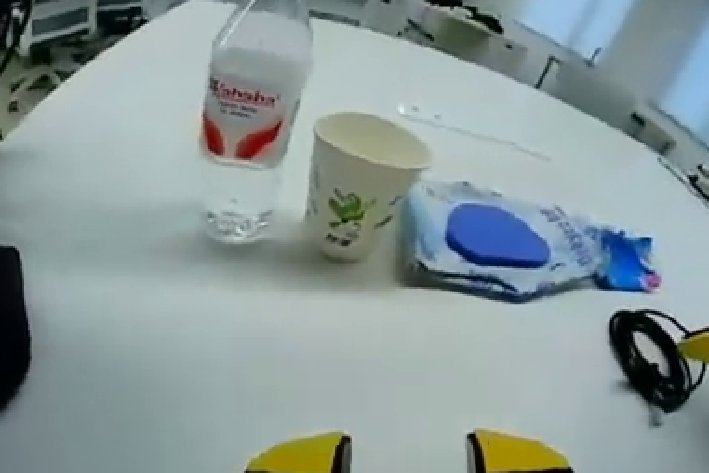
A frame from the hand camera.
The arm sets a ruler down so it separates the blue disc from the paper cup. Which side of the ruler is the blue disc on in the image, left or right?
Right.
If you cut the photo vertically between the paper cup and the blue disc, would the blue disc be on the right-hand piece?
Yes.
